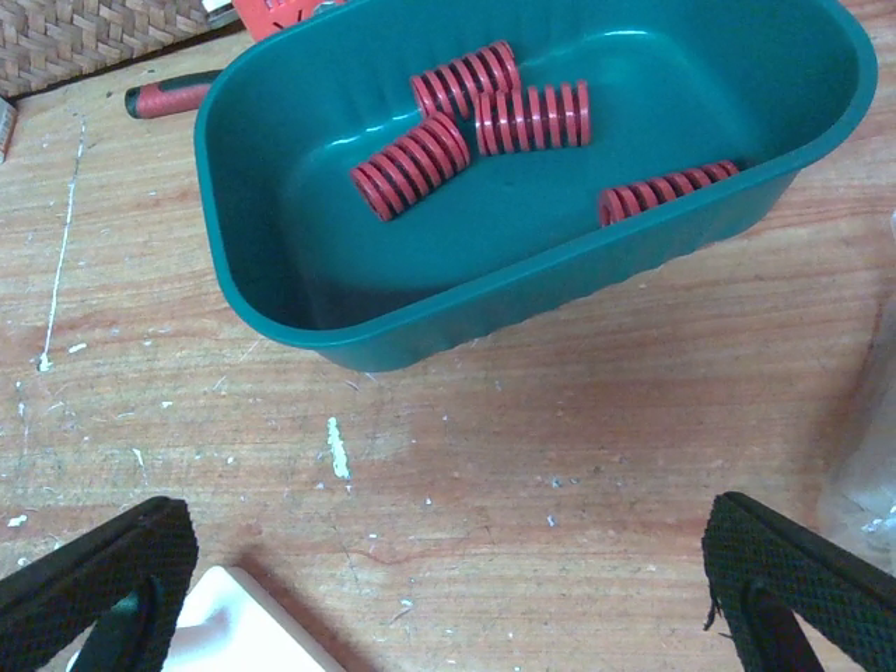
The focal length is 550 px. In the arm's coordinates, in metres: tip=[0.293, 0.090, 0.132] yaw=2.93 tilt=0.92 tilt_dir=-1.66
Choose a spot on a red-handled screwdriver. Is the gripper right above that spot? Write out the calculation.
Red-handled screwdriver: at (178, 94)
Going straight down, the gripper lands at: (505, 556)
Error right in the picture ≈ -0.181 m
Error up in the picture ≈ 0.256 m
Picture right, in the arm's axes = (cos(yaw), sin(yaw)) = (cos(2.93), sin(2.93)) = (-0.978, 0.210)
Picture up, in the arm's axes = (-sin(yaw), cos(yaw)) = (-0.210, -0.978)
Move = error right · picture right + error up · picture up = -0.181 · (-0.978, 0.210) + 0.256 · (-0.210, -0.978) = (0.123, -0.288) m
New position = tip + move = (0.293, 0.090) + (0.123, -0.288) = (0.416, -0.198) m
Length of the move = √(0.123² + (-0.288)²) = 0.313 m
Lined up (within 0.02 m)? 0.313 ≥ 0.02, so no
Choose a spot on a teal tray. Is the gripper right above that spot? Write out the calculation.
Teal tray: at (753, 83)
Going straight down, the gripper lands at: (505, 556)
Error right in the picture ≈ 0.121 m
Error up in the picture ≈ 0.190 m
Picture right, in the arm's axes = (cos(yaw), sin(yaw)) = (cos(2.93), sin(2.93)) = (-0.978, 0.210)
Picture up, in the arm's axes = (-sin(yaw), cos(yaw)) = (-0.210, -0.978)
Move = error right · picture right + error up · picture up = 0.121 · (-0.978, 0.210) + 0.190 · (-0.210, -0.978) = (-0.158, -0.160) m
New position = tip + move = (0.293, 0.090) + (-0.158, -0.160) = (0.135, -0.070) m
Length of the move = √((-0.158)² + (-0.160)²) = 0.225 m
Lined up (within 0.02 m)? 0.225 ≥ 0.02, so no
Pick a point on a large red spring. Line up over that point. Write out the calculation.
Large red spring: at (399, 175)
Going straight down, the gripper lands at: (505, 556)
Error right in the picture ≈ -0.039 m
Error up in the picture ≈ 0.160 m
Picture right, in the arm's axes = (cos(yaw), sin(yaw)) = (cos(2.93), sin(2.93)) = (-0.978, 0.210)
Picture up, in the arm's axes = (-sin(yaw), cos(yaw)) = (-0.210, -0.978)
Move = error right · picture right + error up · picture up = -0.039 · (-0.978, 0.210) + 0.160 · (-0.210, -0.978) = (0.005, -0.165) m
New position = tip + move = (0.293, 0.090) + (0.005, -0.165) = (0.298, -0.075) m
Length of the move = √(0.005² + (-0.165)²) = 0.165 m
Lined up before the move (within 0.02 m)? 0.165 ≥ 0.02, so no
